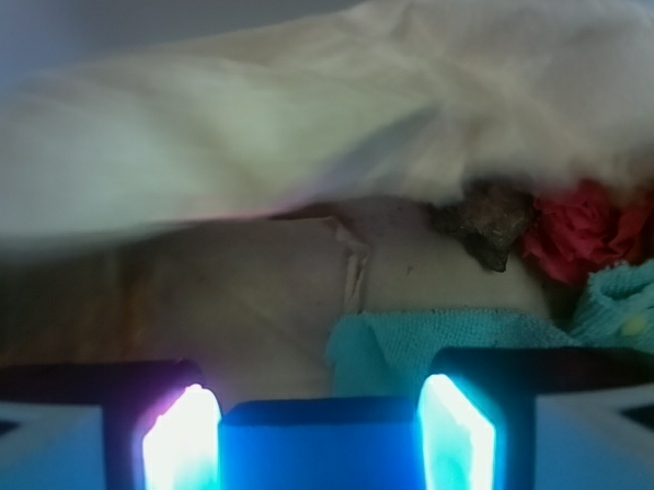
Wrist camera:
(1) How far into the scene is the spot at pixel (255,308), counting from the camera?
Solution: About 18.9 cm.
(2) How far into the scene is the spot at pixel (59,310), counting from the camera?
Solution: About 19.5 cm.
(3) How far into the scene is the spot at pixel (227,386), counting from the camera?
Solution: About 18.8 cm.
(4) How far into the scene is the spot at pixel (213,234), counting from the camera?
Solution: About 19.2 cm.
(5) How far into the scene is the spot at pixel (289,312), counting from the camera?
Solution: About 18.9 cm.
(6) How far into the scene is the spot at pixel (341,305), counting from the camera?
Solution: About 18.8 cm.
